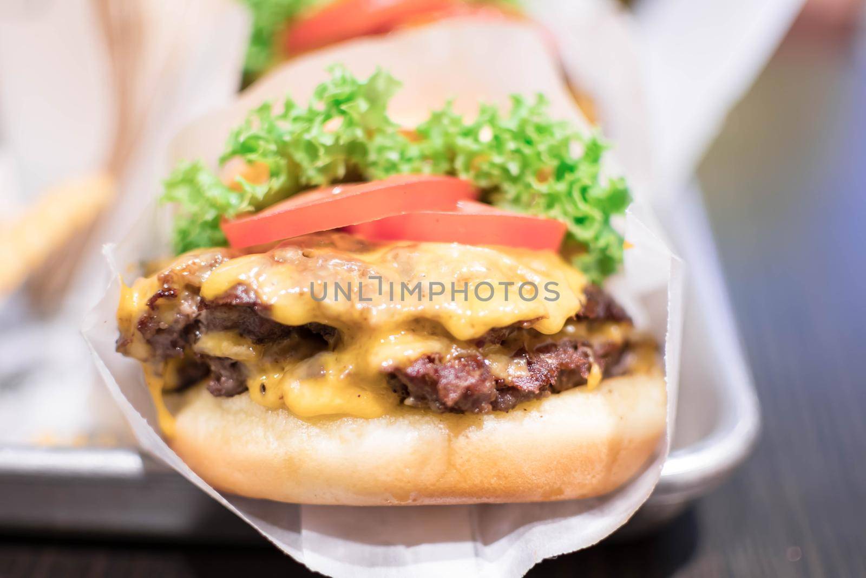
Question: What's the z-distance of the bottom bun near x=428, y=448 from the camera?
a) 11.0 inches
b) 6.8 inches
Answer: b

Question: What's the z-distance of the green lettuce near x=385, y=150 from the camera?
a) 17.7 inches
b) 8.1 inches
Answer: b

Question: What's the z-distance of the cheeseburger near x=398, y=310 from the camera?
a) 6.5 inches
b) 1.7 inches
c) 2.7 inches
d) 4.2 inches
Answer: a

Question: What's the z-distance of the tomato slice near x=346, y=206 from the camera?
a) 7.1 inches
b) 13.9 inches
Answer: a

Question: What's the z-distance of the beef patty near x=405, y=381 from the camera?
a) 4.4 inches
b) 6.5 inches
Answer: b

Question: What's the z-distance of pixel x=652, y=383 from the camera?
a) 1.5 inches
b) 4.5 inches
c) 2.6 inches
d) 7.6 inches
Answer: d

